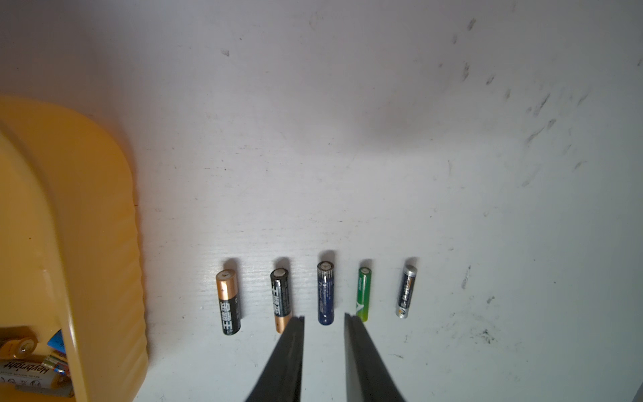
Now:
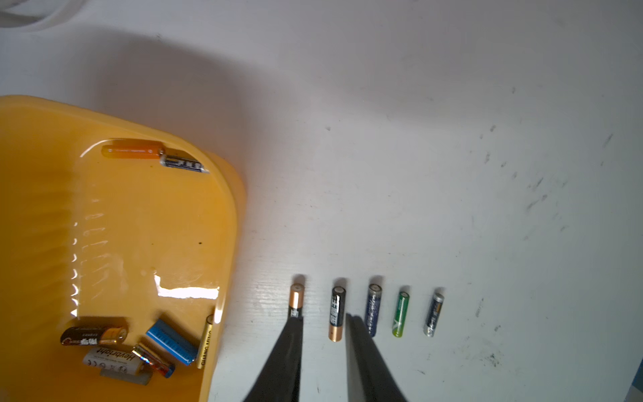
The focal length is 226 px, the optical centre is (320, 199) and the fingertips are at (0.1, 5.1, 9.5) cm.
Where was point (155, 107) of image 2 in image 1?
out of view
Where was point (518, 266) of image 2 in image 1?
[516, 221]
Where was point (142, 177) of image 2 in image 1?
out of view
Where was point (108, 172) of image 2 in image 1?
out of view
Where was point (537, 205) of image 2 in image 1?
[541, 136]
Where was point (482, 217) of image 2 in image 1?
[463, 161]
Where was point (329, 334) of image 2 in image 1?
[276, 326]
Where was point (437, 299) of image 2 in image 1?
[408, 274]
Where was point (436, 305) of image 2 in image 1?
[408, 281]
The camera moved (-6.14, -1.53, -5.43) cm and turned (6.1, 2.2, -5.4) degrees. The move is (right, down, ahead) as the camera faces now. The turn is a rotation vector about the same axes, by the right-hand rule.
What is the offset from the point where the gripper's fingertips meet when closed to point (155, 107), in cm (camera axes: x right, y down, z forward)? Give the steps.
In image 1: out of view, so can't triangulate
Depth by eye: about 18.6 cm
Right of the camera: about -13.6 cm
Down from the camera: about -7.1 cm
From the fingertips = (right, down, depth) - fingertips = (-13.6, -7.1, 18.6) - (0.1, 5.1, 9.5) = (-13.7, -12.2, 9.1) cm
Between the fingers? no
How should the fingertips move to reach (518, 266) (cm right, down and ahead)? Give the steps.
In image 1: (516, 221)
Lens distortion: small
With the camera's turn undone = (516, 221) rotated by (-6.1, -2.2, 5.4) degrees = (501, 262)
Shift in x = 501 - 518 = -17 px
Pixels from centre = 501 - 320 = 181 px
Depth = (focal length * move right - pixels from centre * move ahead) / shift = (226 * (-6.14) - 181 * (-5.43)) / (-17) = (-1387.64 - (-982.83)) / (-17) = -404.81 / (-17) = 23.8 cm
Right of the camera: about 21.0 cm
Down from the camera: about 6.6 cm
From the fingertips = (right, down, depth) - fingertips = (21.0, 6.6, 23.8) - (0.1, 5.1, 9.5) = (20.9, 1.5, 14.3) cm
Between the fingers? no
